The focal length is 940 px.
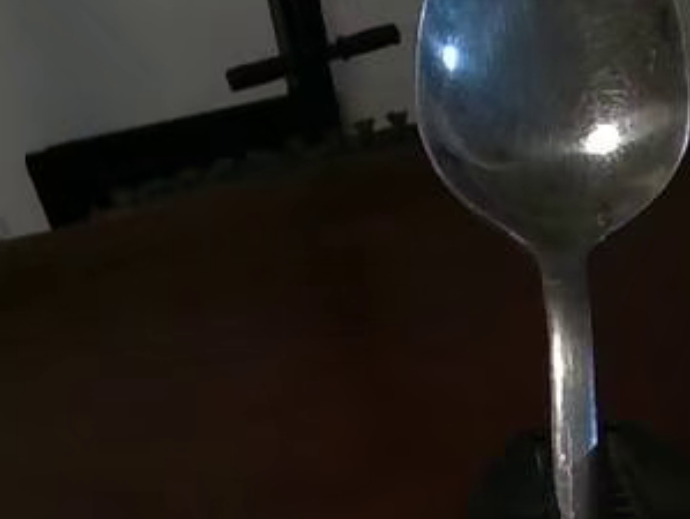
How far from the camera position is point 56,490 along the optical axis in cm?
39.9

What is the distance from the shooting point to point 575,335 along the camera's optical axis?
0.110 meters

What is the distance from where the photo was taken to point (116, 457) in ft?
1.358

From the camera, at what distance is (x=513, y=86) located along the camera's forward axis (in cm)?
12.4

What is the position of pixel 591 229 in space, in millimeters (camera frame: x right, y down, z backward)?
(34, -4, -122)

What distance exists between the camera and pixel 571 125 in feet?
0.399

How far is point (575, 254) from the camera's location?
120mm

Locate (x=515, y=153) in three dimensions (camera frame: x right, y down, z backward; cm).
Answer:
(2.3, -1.4, -12.4)

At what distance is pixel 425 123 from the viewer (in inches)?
5.24

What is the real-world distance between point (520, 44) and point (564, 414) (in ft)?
0.170

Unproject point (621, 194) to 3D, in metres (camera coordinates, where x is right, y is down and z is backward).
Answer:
(0.038, -0.009, -0.122)

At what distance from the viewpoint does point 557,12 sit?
125 mm

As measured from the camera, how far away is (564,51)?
0.404 ft
